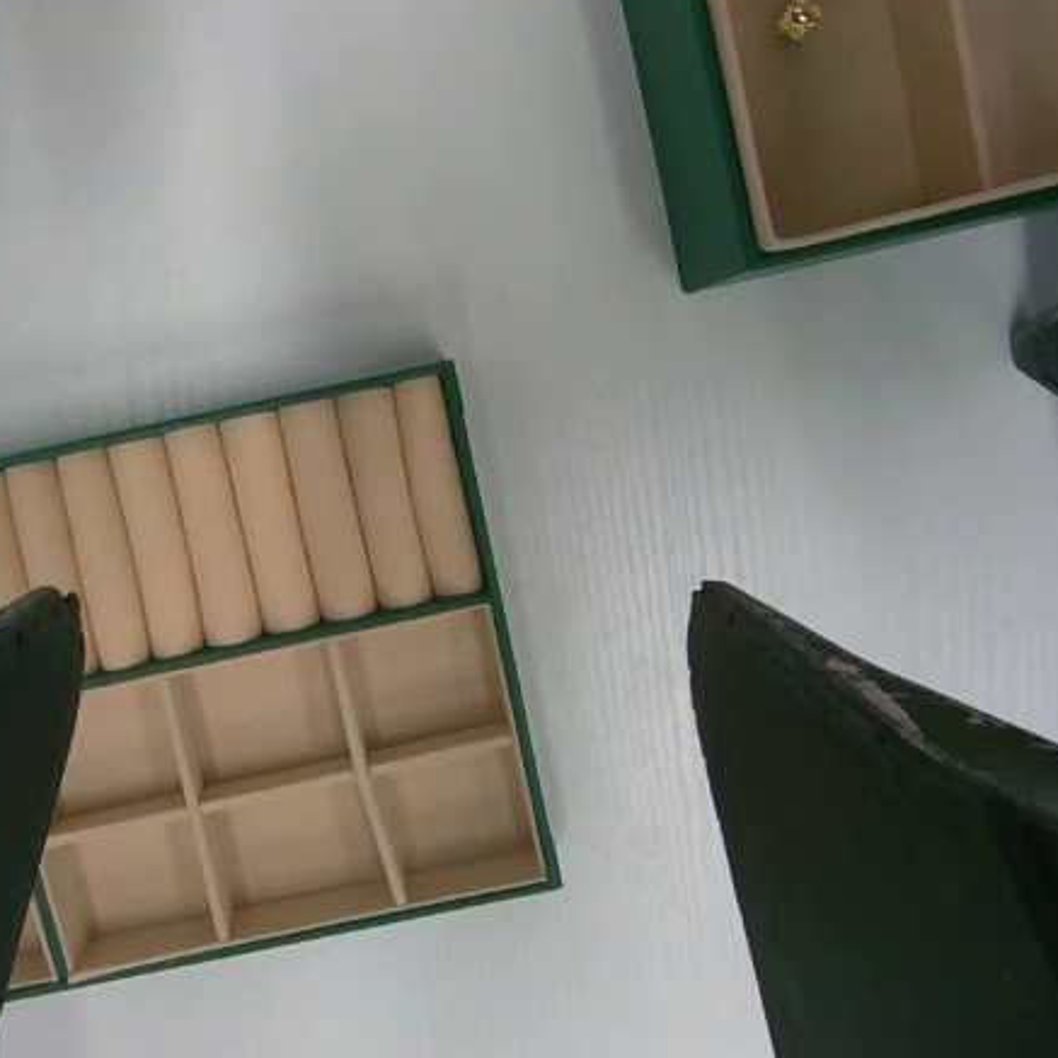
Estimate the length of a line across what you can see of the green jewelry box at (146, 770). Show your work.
Real span: about 15.4 cm
Edge pixels: (78, 441), (186, 962)
Span in the image = sqrt((186 - 78)^2 + (962 - 441)^2) = 532 px
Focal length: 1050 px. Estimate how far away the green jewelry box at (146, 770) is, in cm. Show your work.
Distance from the camera = focal length * real span / span in the image = 1050 * 15.4 / 532 = 30.4 cm
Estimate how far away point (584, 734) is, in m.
0.319
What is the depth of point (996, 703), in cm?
31.8
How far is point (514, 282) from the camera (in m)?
0.308
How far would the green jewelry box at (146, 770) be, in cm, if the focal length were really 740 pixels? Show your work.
Distance from the camera = focal length * real span / span in the image = 740 * 15.4 / 532 = 21.4 cm
